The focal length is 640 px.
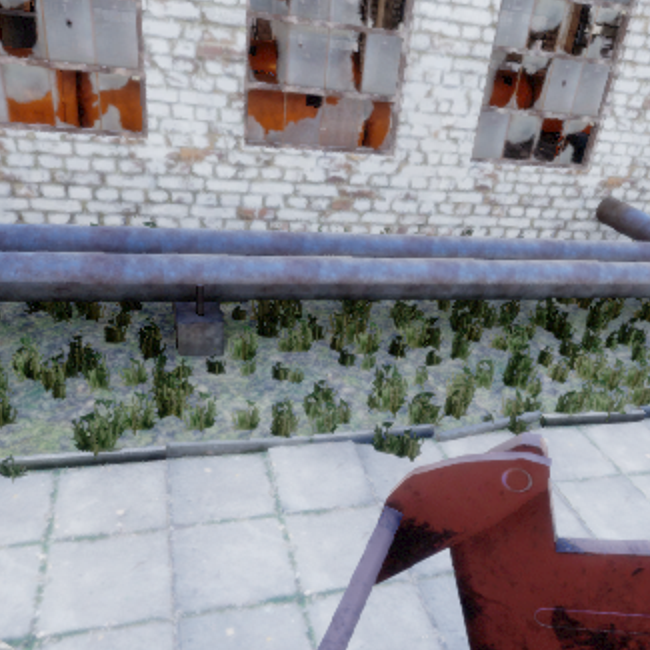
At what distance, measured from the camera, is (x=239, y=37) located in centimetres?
1125

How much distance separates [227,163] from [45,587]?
8.56 m

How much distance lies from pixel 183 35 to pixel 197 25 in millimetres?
276

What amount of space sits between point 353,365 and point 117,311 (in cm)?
358

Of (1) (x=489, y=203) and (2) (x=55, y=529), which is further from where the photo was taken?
(1) (x=489, y=203)

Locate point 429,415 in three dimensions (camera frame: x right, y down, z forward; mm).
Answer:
(1269, 1097, 7490)

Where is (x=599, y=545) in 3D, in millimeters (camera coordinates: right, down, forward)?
(892, 715, 1941)

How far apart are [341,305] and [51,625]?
6.76 metres

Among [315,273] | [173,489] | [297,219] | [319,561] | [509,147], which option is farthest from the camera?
[509,147]

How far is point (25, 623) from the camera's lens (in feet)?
15.8

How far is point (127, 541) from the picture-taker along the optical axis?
5.62 meters

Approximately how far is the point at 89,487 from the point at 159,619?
1779 millimetres

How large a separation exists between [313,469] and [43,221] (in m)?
7.75

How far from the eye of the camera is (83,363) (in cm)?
769

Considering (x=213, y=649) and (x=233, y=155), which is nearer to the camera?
(x=213, y=649)

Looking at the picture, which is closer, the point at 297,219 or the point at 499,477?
the point at 499,477

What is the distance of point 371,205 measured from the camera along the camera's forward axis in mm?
13028

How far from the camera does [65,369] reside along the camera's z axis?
25.8 feet

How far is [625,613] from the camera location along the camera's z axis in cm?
196

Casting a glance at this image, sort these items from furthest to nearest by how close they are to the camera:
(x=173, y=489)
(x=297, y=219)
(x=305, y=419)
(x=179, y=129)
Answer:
1. (x=297, y=219)
2. (x=179, y=129)
3. (x=305, y=419)
4. (x=173, y=489)

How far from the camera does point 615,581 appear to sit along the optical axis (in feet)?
6.31

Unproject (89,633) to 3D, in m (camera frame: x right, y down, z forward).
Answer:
(-1.74, 2.32, 4.76)

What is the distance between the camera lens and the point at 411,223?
43.9 ft
